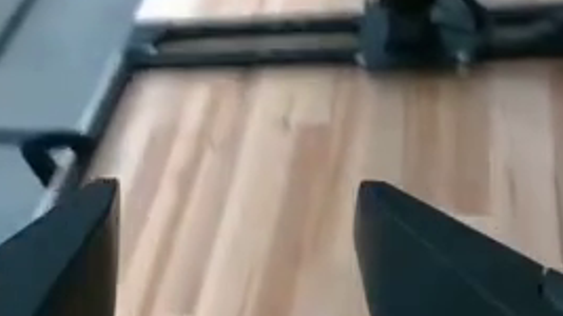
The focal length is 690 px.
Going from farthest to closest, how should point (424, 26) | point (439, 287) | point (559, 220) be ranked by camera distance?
point (424, 26), point (559, 220), point (439, 287)

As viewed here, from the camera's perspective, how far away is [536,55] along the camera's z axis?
0.776 m

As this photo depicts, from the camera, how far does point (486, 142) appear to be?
2.367ft

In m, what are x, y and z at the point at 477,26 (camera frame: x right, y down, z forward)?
(0.215, -0.148, 0.785)

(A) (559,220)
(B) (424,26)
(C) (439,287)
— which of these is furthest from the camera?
(B) (424,26)

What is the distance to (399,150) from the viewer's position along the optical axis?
73.5 cm

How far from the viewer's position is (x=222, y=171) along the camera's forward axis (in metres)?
0.769

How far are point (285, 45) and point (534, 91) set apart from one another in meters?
0.288

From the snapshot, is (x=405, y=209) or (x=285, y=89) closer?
(x=405, y=209)

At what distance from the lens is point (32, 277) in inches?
2.75

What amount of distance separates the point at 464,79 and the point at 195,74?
32.9 centimetres

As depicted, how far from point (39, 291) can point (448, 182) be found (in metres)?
0.658

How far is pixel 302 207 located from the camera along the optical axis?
716mm

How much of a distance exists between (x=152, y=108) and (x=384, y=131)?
294 millimetres

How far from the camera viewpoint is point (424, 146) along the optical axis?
73.3 centimetres

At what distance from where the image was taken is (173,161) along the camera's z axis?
0.793 metres

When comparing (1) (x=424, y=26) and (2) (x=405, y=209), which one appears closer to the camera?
(2) (x=405, y=209)

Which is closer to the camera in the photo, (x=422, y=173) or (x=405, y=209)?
(x=405, y=209)

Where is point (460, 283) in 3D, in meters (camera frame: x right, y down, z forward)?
(0.019, 0.013, 0.079)

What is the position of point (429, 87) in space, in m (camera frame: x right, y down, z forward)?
(0.161, -0.080, 0.782)

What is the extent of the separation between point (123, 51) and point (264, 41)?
0.659 feet

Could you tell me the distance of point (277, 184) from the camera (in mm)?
742
